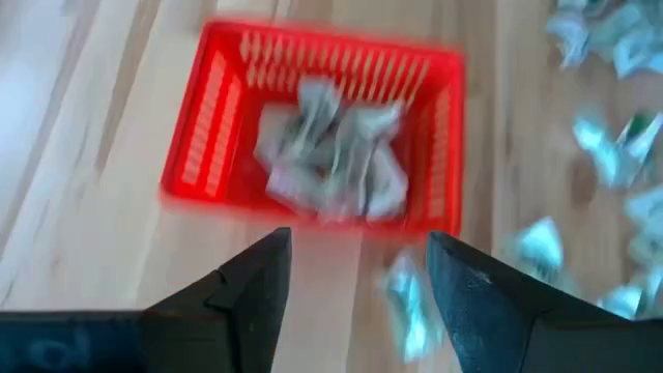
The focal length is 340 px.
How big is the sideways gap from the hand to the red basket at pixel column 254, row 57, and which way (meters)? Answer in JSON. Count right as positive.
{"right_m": -0.062}

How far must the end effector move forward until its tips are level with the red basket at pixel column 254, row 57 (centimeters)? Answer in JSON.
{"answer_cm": 13.5}

